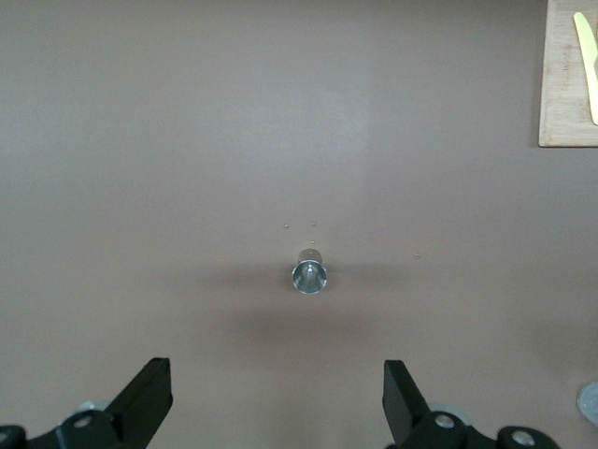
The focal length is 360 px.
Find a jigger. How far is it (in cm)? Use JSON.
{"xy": [310, 275], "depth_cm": 55.5}
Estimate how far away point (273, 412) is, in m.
0.651
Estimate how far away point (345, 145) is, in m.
0.588
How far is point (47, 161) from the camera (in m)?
0.593
